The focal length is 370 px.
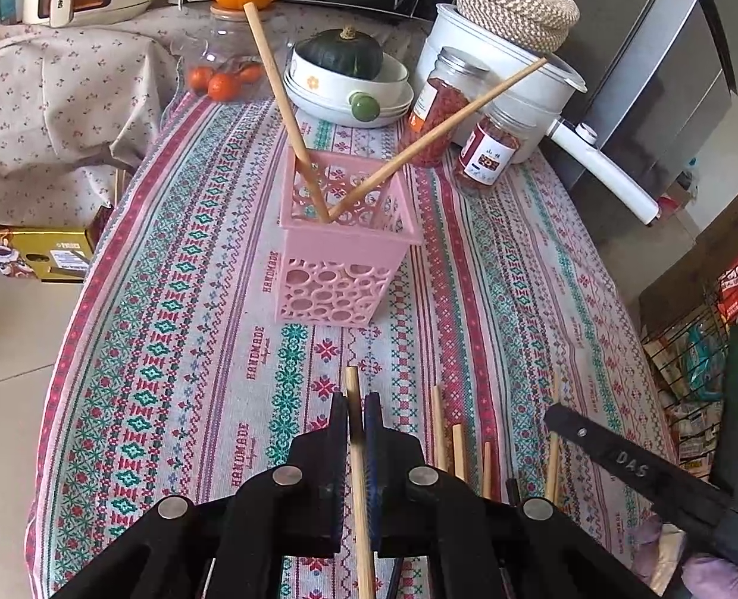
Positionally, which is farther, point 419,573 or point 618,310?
point 618,310

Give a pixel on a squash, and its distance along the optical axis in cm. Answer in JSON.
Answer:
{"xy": [343, 53], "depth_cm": 37.9}

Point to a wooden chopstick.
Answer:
(362,521)

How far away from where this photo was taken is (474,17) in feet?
1.16

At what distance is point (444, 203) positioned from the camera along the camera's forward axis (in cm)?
41.6

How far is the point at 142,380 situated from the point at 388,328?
0.19 metres

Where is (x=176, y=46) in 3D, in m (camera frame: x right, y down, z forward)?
(-0.286, -0.389, 0.400)

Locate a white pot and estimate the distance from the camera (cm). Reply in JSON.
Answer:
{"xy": [501, 50], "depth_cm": 35.6}

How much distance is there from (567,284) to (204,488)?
1.411 ft

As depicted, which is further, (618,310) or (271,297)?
(618,310)

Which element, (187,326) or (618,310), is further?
(618,310)

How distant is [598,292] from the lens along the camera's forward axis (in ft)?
1.35

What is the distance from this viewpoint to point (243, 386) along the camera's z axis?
9.09 inches

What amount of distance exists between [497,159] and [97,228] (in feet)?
2.00

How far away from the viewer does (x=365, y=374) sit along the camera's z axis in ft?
0.86

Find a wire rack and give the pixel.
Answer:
[715, 343]

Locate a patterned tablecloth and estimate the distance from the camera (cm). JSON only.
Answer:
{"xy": [168, 343], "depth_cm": 23.0}

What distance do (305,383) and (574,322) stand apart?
30.2 centimetres

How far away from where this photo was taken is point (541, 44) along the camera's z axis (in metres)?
0.35

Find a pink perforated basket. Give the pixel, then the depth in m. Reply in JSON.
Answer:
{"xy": [340, 259], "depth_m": 0.215}

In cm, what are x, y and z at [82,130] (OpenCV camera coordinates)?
(-45.5, -27.9, 40.7)

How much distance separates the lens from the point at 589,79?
0.51m

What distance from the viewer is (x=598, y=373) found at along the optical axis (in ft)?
1.10
